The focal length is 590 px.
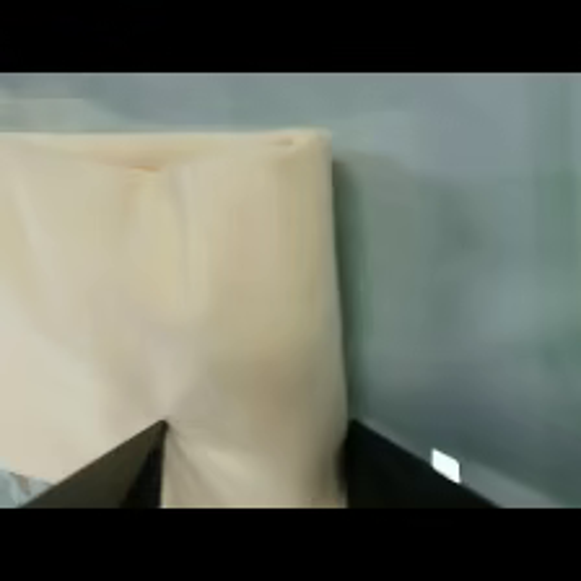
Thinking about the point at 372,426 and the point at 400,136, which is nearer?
the point at 400,136

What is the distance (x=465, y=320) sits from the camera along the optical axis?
115 millimetres

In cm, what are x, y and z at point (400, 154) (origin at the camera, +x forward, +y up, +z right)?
(10.9, 3.1, 2.7)

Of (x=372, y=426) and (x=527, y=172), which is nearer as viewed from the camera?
(x=527, y=172)

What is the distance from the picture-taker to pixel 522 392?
11.3 centimetres

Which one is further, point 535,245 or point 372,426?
point 372,426

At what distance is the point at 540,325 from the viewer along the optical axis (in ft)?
0.345

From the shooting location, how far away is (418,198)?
0.363 ft

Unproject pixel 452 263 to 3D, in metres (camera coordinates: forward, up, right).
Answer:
(0.112, 0.011, 0.038)

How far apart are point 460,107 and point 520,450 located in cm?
6.7

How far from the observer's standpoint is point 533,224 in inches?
3.90

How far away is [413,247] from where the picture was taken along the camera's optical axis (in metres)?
0.116

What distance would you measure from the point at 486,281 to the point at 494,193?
16 mm

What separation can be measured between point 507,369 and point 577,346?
0.045ft

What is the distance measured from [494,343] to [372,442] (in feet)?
0.117

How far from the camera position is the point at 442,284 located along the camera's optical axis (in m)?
0.115

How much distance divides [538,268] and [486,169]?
0.019 m

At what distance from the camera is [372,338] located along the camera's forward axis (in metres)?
0.131

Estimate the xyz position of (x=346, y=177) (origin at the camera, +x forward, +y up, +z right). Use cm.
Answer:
(11.7, 2.9, 1.8)

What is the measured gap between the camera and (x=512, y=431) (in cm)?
11.8
